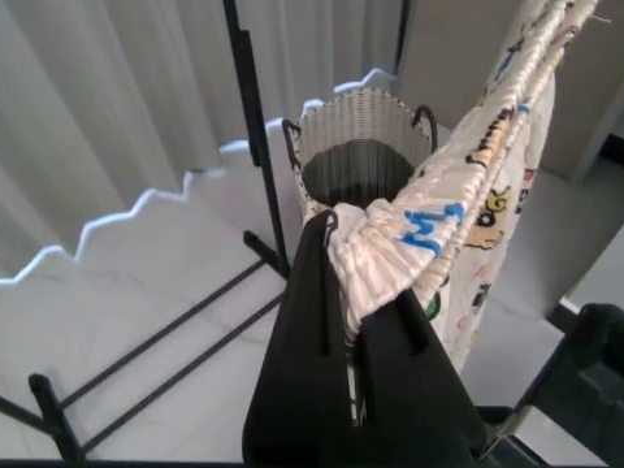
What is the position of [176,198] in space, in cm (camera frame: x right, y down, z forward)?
(-50.2, -13.1, 154.8)

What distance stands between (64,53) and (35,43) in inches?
2.74

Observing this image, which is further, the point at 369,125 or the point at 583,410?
the point at 369,125

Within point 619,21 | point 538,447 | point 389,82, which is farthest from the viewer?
point 389,82

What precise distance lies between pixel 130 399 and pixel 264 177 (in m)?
0.67

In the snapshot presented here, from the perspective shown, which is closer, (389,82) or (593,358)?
(593,358)

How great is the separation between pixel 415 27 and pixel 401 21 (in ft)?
0.57

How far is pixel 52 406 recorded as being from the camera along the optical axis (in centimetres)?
104.4

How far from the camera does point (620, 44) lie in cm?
120.3

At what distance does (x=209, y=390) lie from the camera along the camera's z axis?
1.08m

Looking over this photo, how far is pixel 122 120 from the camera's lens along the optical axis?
4.256 ft

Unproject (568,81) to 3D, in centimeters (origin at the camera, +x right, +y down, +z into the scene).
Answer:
(81.4, -48.4, 134.5)

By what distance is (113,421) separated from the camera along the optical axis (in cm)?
103.3

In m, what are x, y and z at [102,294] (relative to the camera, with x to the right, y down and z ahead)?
(-0.654, 0.190, 1.292)

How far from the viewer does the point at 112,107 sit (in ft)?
4.12

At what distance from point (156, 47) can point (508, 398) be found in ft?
4.42

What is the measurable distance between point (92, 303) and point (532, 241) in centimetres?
138.2

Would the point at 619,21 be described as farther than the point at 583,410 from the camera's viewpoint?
Yes

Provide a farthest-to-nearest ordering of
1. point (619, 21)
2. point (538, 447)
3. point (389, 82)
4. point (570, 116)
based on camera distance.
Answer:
point (389, 82), point (570, 116), point (619, 21), point (538, 447)

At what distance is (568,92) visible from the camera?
1362 mm

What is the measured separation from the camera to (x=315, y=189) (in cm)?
123.9

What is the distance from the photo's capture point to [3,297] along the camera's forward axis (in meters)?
1.30

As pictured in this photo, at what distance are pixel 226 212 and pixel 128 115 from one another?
1.466 feet
